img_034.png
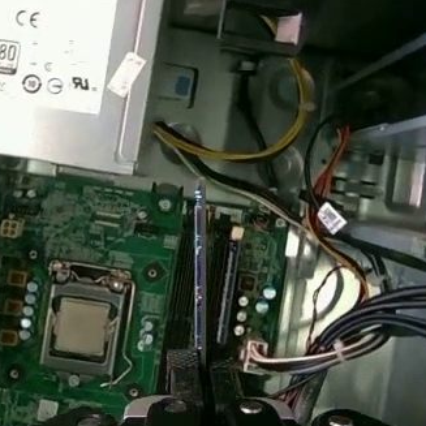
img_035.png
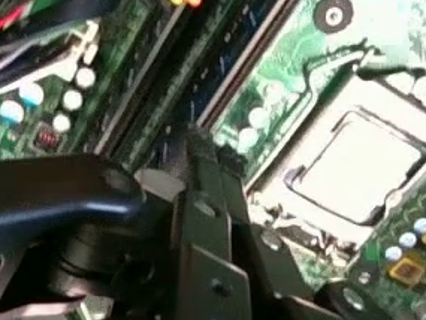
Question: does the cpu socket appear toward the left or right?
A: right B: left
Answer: A

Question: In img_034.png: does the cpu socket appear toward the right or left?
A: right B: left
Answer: B

